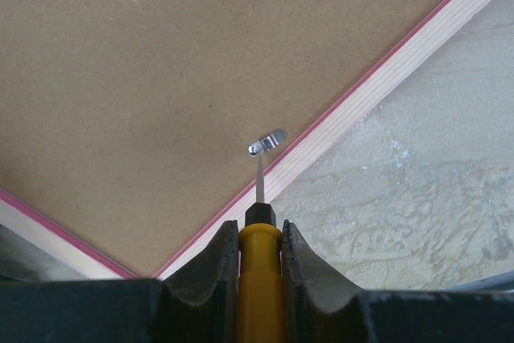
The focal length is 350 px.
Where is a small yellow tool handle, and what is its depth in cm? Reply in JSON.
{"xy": [261, 329], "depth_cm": 9.4}
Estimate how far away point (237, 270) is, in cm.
10.0
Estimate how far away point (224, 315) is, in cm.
6.6
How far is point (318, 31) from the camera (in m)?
0.173
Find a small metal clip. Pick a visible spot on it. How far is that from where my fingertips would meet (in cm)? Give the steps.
Where the fingertips would meet: pixel (262, 233), depth: about 14.8 cm
Small metal clip: pixel (266, 143), depth: about 19.6 cm
Forward = object depth - fingertip depth = 19.6 - 14.8 = 4.8 cm
Right of the fingertips: about 0.2 cm
Down from the fingertips: about -4.1 cm
Total distance = sqrt(forward^2 + right^2 + down^2) = sqrt(4.8^2 + 0.2^2 + (-4.1)^2) = 6.3 cm
